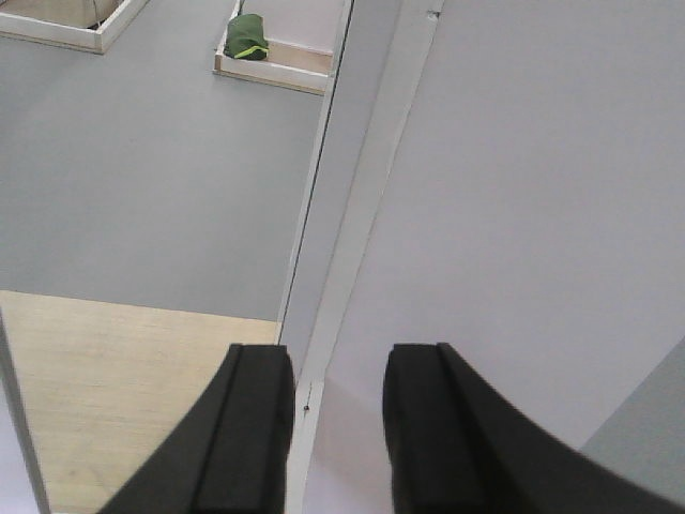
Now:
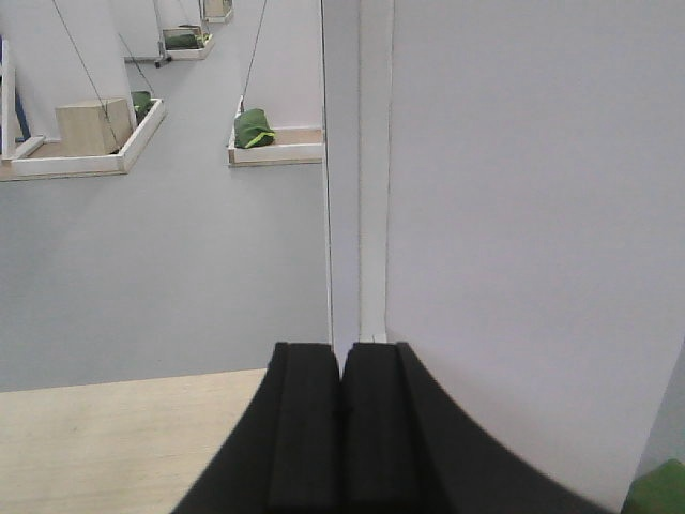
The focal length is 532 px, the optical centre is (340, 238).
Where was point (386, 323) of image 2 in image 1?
[326, 374]
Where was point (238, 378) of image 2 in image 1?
[178, 319]
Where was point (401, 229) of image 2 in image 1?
[362, 304]
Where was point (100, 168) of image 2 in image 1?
[75, 41]
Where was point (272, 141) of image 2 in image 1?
[264, 57]
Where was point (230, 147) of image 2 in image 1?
[218, 52]
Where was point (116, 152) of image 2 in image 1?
[94, 27]
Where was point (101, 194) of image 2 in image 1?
[71, 72]
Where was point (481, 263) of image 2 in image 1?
hidden
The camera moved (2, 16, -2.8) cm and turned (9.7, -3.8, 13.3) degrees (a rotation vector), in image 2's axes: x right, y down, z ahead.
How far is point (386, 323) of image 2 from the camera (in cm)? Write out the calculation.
Match in image 1: (326, 374)
Lens distortion: small
With the camera's turn undone = (326, 374) rotated by (-9.7, 3.8, -13.3) degrees = (406, 470)
Parallax in y = 470 − 323 = 147 px
Pixels from centre = 470 − 238 = 232 px
Depth = (focal length × move down − pixels from centre × move ahead) / parallax = (532 × 16 − 232 × (-2.8)) / 147 = (8512 − (-649.6)) / 147 = 9161.6 / 147 = 62.3 cm
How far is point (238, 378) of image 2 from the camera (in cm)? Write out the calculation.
Match in image 1: (178, 319)
Lens distortion: small
With the camera's turn undone = (178, 319) rotated by (-9.7, 3.8, -13.3) degrees = (243, 444)
Parallax in y = 444 − 378 = 66 px
Pixels from centre = 444 − 238 = 206 px
Depth = (focal length × move down − pixels from centre × move ahead) / parallax = (532 × 16 − 206 × (-2.8)) / 66 = (8512 − (-576.8)) / 66 = 9088.8 / 66 = 137.7 cm
